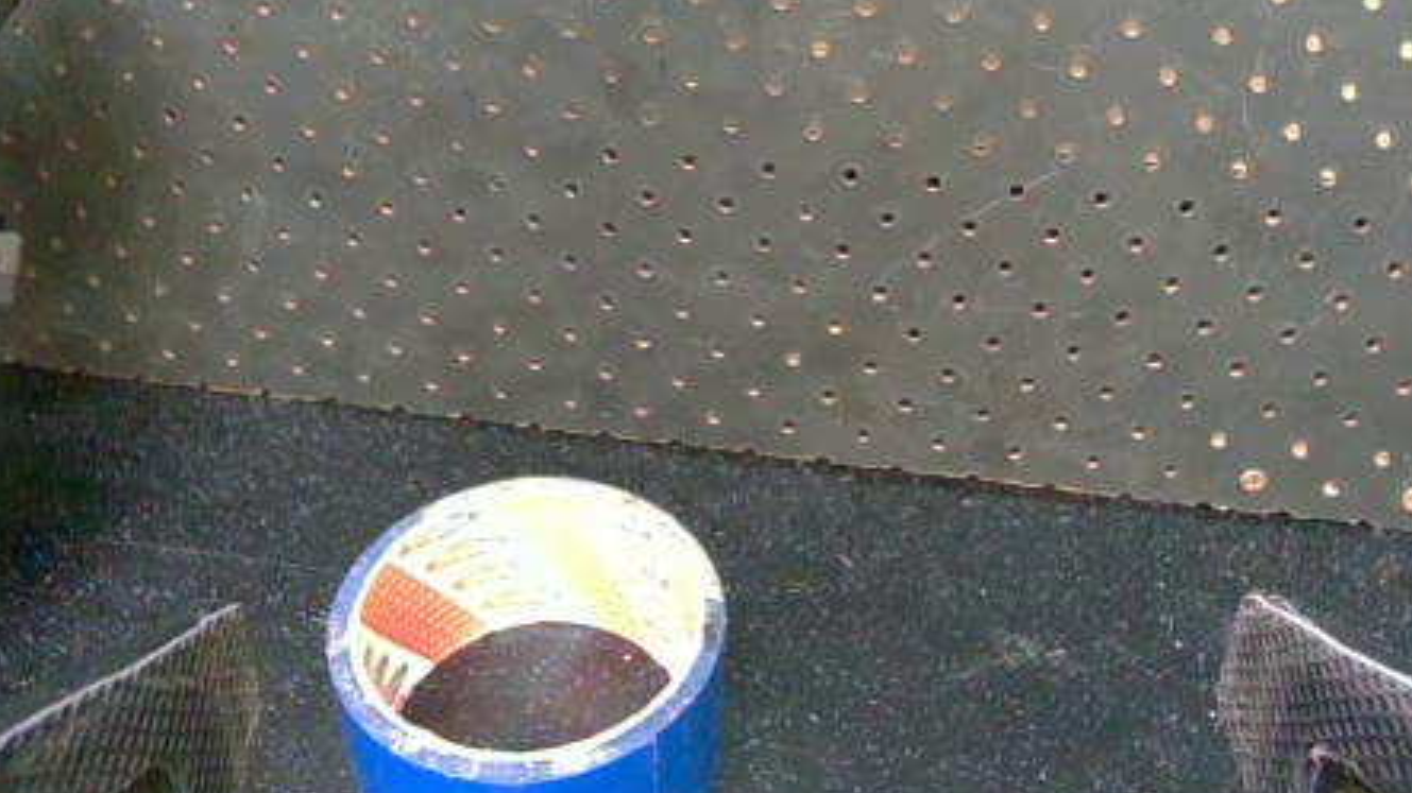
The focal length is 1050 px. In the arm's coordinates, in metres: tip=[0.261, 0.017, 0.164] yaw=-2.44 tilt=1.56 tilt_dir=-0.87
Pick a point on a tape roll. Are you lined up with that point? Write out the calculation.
Tape roll: pixel (540, 555)
Going straight down, the gripper lands: below the image
Error right in the image ≈ -0.052 m
Error up in the image ≈ 0.140 m
Image right, in the arm's axes = (cos(yaw), sin(yaw)) = (cos(-2.44), sin(-2.44)) = (-0.764, -0.645)
Image up, in the arm's axes = (-sin(yaw), cos(yaw)) = (0.645, -0.764)
Move = error right × image right + error up × image up = -0.052 × (-0.764, -0.645) + 0.140 × (0.645, -0.764) = (0.130, -0.073) m
Target = tip + move = (0.261, 0.017) + (0.130, -0.073) = (0.391, -0.056) m
Length of the move = √(0.130² + (-0.073)²) = 0.149 m
Lined up (within 0.02 m)? 0.149 ≥ 0.02, so no
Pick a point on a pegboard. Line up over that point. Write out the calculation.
Pegboard: pixel (1091, 113)
Going straight down, the gripper lands: below the image
Error right in the image ≈ 0.101 m
Error up in the image ≈ 0.231 m
Image right, in the arm's axes = (cos(yaw), sin(yaw)) = (cos(-2.44), sin(-2.44)) = (-0.764, -0.645)
Image up, in the arm's axes = (-sin(yaw), cos(yaw)) = (0.645, -0.764)
Move = error right × image right + error up × image up = 0.101 × (-0.764, -0.645) + 0.231 × (0.645, -0.764) = (0.072, -0.242) m
Target = tip + move = (0.261, 0.017) + (0.072, -0.242) = (0.333, -0.225) m
Length of the move = √(0.072² + (-0.242)²) = 0.252 m
Already lined up (within 0.02 m)? 0.252 ≥ 0.02, so no
